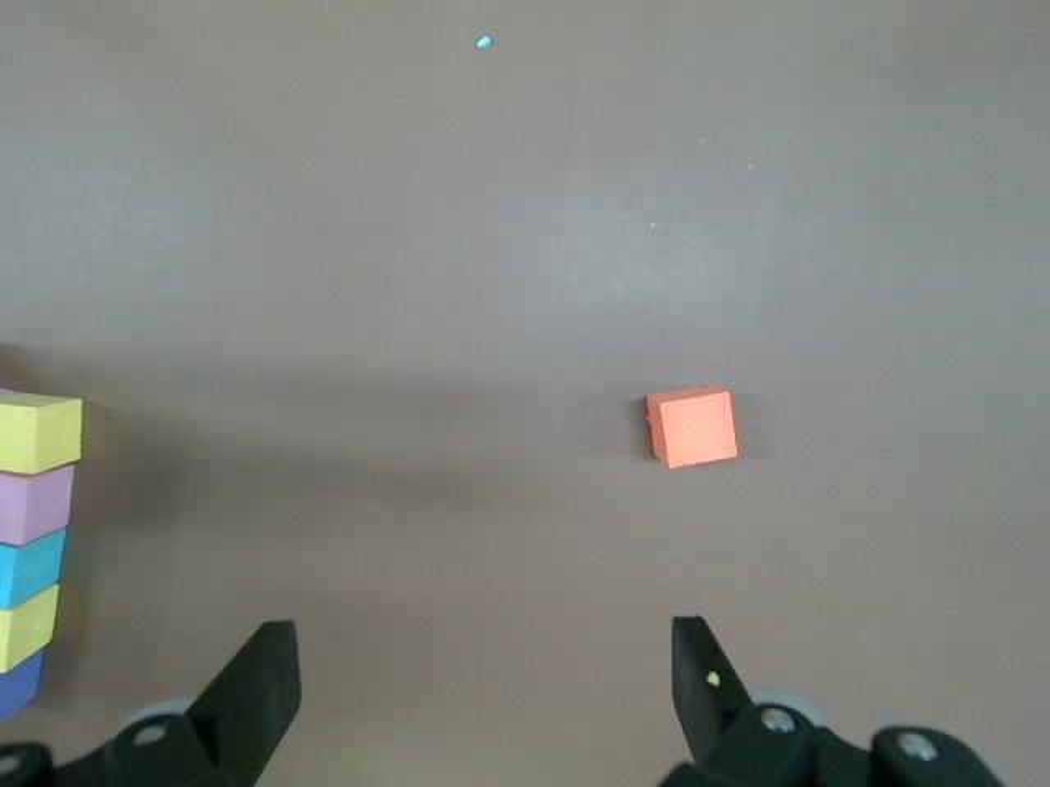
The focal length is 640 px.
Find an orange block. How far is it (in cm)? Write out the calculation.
Position in the image: (691, 418)
Endpoints: (654, 432), (731, 419)
Size in the image = sqrt((731 - 654)^2 + (432 - 419)^2) = 78 px
True size: about 6.7 cm
Depth = focal length * true size / size in the image = 640 * 6.7 / 78 = 55.0 cm
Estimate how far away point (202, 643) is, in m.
0.636
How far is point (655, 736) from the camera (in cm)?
65.1
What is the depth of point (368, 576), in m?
0.627
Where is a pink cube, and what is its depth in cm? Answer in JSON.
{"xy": [35, 500], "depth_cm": 57.1}
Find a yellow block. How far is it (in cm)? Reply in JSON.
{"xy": [38, 425], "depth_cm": 55.0}
